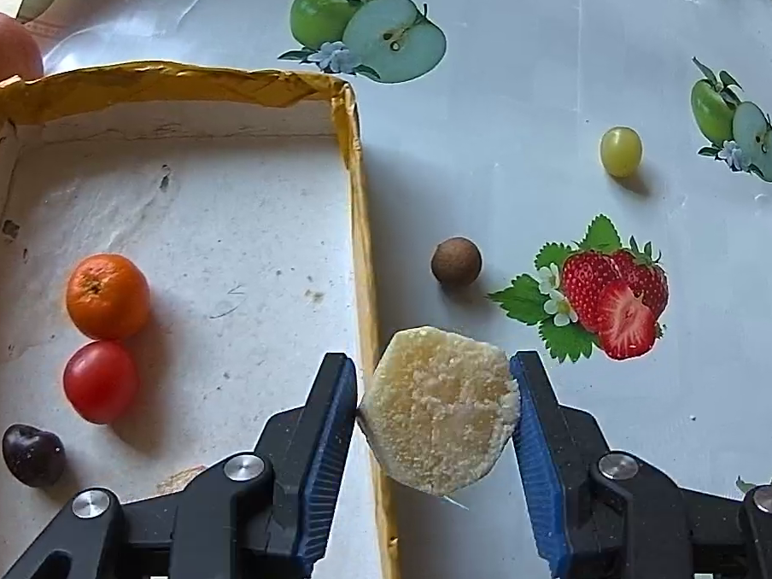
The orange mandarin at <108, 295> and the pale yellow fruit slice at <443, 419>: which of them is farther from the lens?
the orange mandarin
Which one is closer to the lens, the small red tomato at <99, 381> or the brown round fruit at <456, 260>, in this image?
the small red tomato
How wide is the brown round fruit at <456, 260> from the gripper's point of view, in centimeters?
2.1 centimeters
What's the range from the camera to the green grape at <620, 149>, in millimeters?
263 millimeters
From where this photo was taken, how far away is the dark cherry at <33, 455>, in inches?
5.5 inches
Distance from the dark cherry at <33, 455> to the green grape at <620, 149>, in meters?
0.303 meters
